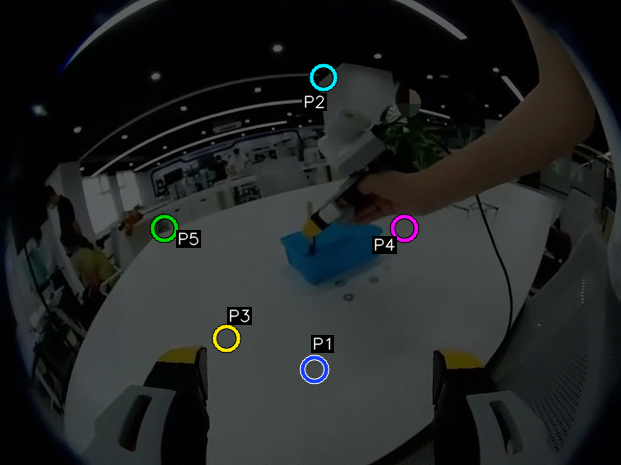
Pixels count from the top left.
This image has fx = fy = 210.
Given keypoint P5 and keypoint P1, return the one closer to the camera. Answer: When keypoint P5 and keypoint P1 are compared by distance to the camera, the closer is keypoint P1.
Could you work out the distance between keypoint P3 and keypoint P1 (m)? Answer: Keypoint P3 and keypoint P1 are 0.14 m apart.
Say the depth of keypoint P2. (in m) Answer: From where the picture was taken, keypoint P2 is about 2.72 m away.
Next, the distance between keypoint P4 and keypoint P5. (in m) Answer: Between keypoint P4 and keypoint P5, the distance is 3.88 m.
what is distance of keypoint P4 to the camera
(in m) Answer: From the lens, keypoint P4 is about 0.49 m away.
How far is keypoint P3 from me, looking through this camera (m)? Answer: From the look of it, keypoint P3 is 0.25 m from the camera.
